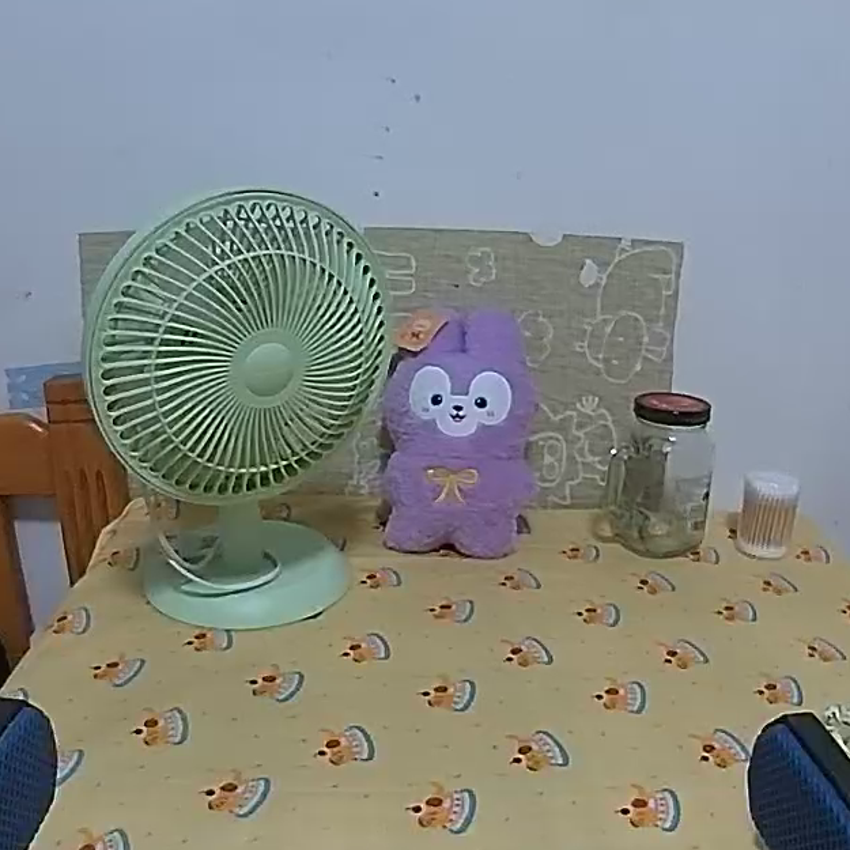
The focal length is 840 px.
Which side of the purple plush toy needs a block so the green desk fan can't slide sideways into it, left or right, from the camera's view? Left.
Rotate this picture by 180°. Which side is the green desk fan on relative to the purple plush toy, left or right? Right.
